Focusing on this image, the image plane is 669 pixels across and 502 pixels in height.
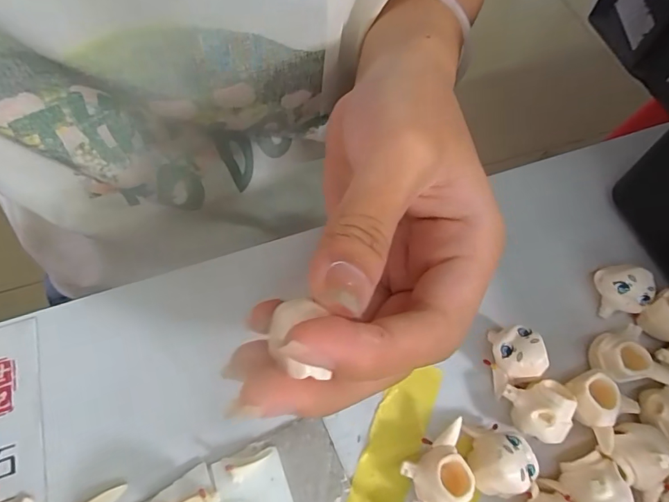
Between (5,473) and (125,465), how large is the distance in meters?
0.042

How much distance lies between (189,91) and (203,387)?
139 mm

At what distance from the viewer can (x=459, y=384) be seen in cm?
16.9

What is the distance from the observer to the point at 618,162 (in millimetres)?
205

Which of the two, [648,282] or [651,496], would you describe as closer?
[651,496]

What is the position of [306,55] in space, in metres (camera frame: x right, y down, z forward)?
(-0.014, -0.098, 0.212)

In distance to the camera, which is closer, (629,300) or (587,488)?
(587,488)

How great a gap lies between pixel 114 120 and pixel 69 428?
0.157 metres

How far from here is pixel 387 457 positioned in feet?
0.521

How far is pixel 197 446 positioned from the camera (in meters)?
0.160

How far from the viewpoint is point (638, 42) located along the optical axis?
1.887 ft

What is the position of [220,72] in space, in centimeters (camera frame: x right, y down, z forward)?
(-5.5, -8.7, 20.7)

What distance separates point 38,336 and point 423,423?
15.5 cm

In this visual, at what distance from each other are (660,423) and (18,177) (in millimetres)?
317

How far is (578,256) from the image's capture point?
22.0cm

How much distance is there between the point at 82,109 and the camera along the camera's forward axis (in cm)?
22.1

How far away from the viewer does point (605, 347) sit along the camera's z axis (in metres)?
0.160

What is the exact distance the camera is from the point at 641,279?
0.165 metres

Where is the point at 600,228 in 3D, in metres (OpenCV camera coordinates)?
(0.132, -0.011, 0.209)

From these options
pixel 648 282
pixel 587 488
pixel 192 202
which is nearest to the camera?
pixel 587 488

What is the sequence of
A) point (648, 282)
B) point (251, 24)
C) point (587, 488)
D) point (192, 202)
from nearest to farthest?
point (587, 488) < point (648, 282) < point (251, 24) < point (192, 202)

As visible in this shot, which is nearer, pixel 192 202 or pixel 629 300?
pixel 629 300

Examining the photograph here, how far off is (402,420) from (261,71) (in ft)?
0.570
